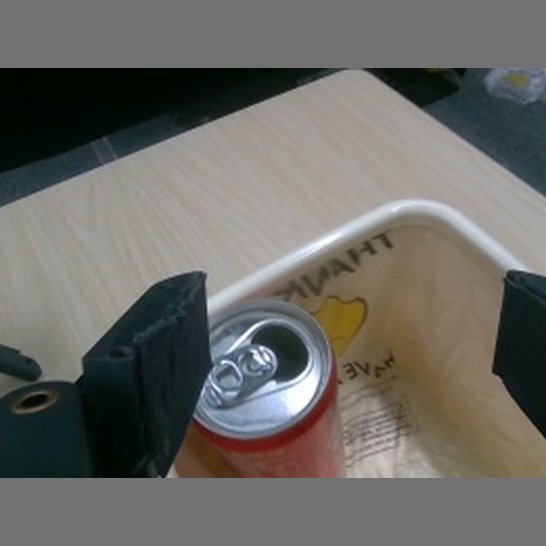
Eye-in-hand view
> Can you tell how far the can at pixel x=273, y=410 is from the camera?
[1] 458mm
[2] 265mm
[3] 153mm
[3] 153mm
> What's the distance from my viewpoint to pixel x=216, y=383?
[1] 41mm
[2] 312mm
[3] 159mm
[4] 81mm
[3] 159mm
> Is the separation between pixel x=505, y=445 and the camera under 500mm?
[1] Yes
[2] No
[1] Yes
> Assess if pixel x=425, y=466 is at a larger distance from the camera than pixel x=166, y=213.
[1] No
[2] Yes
[1] No
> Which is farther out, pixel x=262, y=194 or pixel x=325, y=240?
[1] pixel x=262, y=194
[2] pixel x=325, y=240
[1] pixel x=262, y=194
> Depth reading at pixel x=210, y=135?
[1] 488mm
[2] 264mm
[1] 488mm
